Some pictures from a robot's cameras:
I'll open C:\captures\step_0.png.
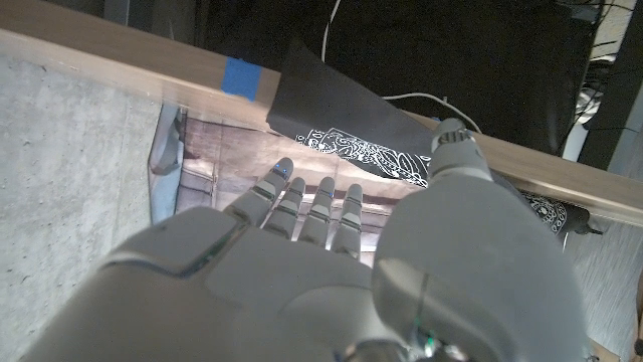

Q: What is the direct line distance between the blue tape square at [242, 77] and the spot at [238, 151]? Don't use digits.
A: seventy-eight centimetres
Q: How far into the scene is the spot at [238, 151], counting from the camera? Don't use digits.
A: eighty-eight centimetres
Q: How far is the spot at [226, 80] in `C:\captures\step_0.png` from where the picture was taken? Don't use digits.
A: sixteen centimetres
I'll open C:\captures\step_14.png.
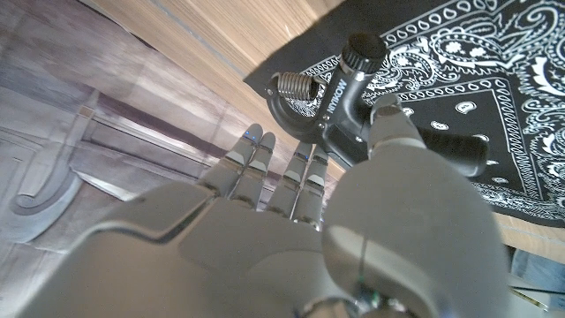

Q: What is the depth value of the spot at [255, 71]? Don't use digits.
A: forty centimetres
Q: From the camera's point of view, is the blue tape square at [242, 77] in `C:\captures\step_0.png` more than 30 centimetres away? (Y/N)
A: N
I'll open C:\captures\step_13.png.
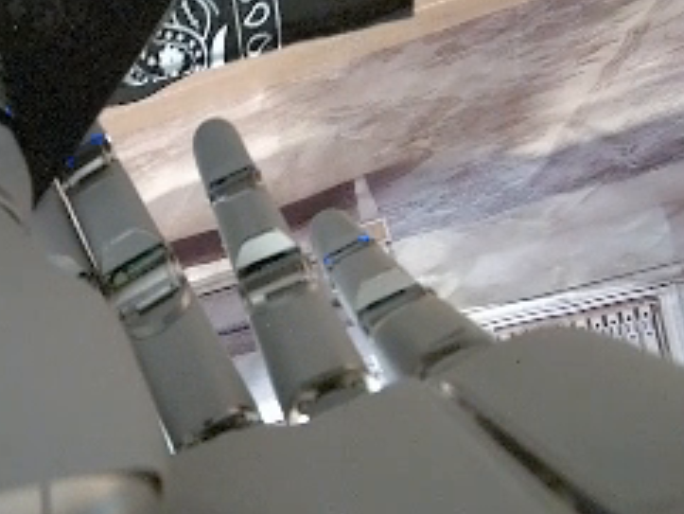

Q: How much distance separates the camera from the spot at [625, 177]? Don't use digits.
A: seventy-four centimetres
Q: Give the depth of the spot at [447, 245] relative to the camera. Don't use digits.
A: seventy-five centimetres
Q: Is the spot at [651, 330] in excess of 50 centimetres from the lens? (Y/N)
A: Y
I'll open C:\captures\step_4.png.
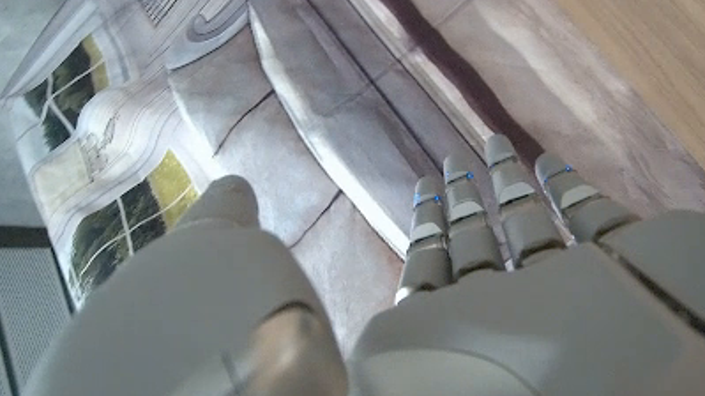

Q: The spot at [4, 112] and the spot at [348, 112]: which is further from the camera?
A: the spot at [4, 112]
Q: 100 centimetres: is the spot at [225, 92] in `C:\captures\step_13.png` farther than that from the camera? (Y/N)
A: N
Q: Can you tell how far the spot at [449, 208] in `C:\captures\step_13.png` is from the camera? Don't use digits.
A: seventy-five centimetres
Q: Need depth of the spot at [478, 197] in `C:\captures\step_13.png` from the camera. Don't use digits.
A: seventy-five centimetres
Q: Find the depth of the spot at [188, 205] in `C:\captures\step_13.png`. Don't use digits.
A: seventy-seven centimetres
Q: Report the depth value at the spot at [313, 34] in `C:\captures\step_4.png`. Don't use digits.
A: sixty-two centimetres
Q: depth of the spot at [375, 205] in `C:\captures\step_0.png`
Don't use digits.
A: ninety-three centimetres
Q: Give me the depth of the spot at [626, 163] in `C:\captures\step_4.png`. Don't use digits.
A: forty-two centimetres
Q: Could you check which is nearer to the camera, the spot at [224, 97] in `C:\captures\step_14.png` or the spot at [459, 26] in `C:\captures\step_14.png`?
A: the spot at [459, 26] in `C:\captures\step_14.png`
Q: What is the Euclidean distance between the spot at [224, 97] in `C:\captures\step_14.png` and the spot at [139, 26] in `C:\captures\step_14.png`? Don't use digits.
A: twenty-six centimetres
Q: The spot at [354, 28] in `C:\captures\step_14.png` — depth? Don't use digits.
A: twenty-one centimetres
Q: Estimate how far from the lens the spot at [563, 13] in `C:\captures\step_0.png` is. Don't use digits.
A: eighty-seven centimetres
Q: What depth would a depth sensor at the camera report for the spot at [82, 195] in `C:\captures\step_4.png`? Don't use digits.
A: seventy-six centimetres
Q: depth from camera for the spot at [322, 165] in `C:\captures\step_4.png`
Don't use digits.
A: fifty-six centimetres
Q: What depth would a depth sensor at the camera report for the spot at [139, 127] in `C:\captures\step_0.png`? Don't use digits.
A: seventy centimetres
